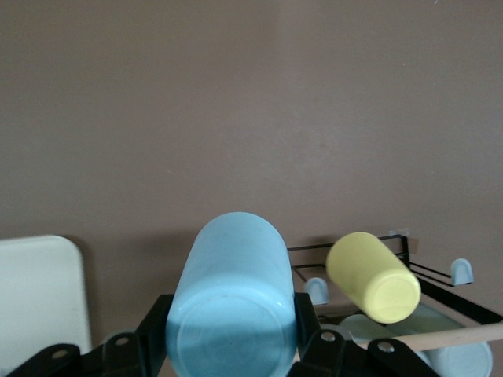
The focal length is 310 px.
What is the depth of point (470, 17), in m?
0.47
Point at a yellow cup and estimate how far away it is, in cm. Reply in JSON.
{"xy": [373, 275], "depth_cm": 29.0}
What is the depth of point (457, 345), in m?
0.28
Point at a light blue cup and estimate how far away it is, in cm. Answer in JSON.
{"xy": [232, 298], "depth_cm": 12.6}
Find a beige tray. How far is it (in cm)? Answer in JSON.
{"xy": [40, 290], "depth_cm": 40.0}
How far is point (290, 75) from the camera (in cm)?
43.9
